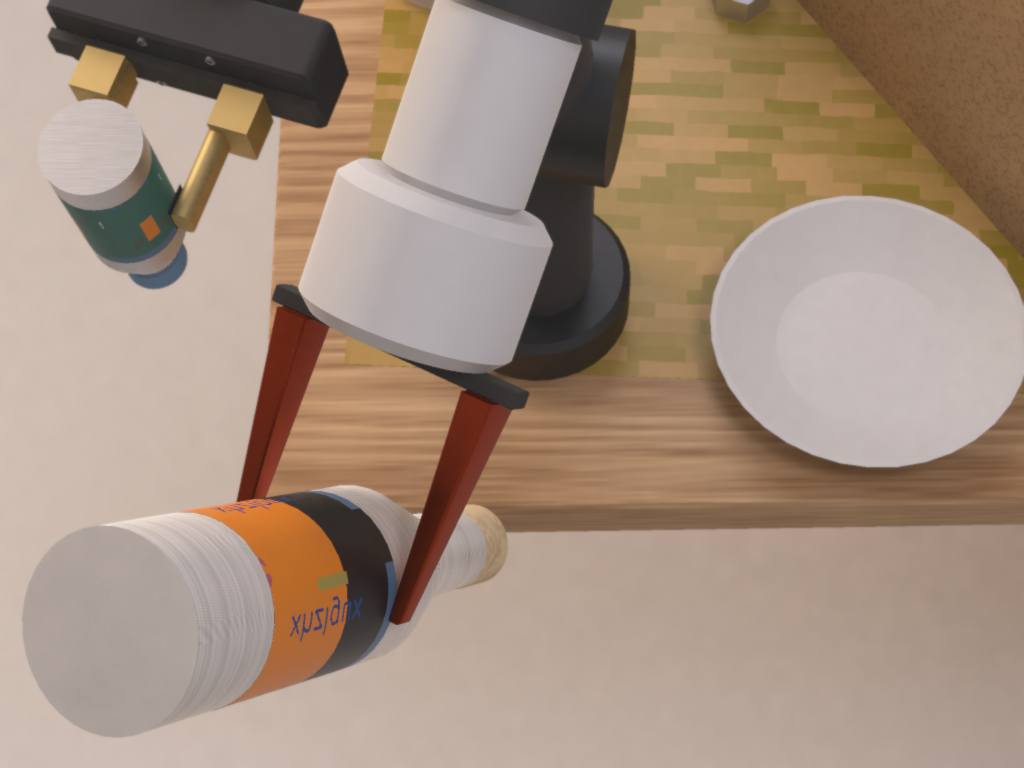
the bottle at column 114, row 190 measured width (cm) = 4
nearest to cam (the bottle at column 114, row 190|the plate) = bottle
